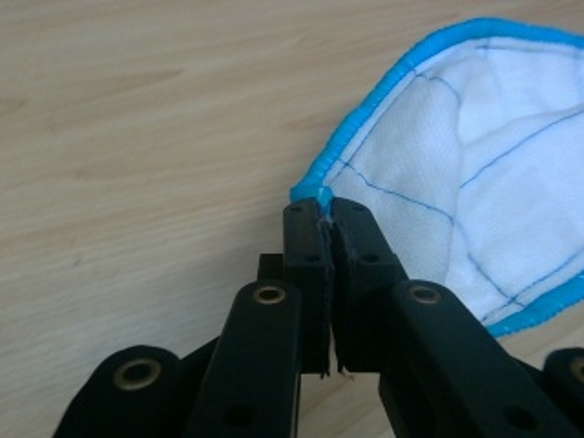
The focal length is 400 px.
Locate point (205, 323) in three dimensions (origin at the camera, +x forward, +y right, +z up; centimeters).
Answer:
(13.1, -2.9, -3.5)

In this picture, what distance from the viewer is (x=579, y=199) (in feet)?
0.506

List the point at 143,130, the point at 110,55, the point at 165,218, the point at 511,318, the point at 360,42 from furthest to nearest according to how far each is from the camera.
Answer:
the point at 360,42
the point at 110,55
the point at 143,130
the point at 165,218
the point at 511,318

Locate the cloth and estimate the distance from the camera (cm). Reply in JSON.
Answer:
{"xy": [491, 183], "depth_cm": 15.7}

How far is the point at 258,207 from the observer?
0.519 ft

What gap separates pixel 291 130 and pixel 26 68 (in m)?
0.134

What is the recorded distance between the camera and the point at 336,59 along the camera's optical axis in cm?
21.5

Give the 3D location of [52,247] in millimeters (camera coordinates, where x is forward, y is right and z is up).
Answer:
(141, -87, -10)

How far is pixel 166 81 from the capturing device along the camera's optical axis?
0.636 ft

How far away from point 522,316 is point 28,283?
0.166 m

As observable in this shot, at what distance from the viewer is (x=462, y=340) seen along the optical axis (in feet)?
0.199

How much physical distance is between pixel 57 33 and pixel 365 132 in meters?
0.173

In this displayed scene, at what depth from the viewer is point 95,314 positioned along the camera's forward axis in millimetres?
130

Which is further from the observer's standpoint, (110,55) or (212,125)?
(110,55)

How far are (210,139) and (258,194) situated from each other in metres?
0.036

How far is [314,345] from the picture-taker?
3.21 inches

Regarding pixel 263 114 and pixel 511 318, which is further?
pixel 263 114

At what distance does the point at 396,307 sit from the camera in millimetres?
70

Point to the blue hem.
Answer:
(312, 194)
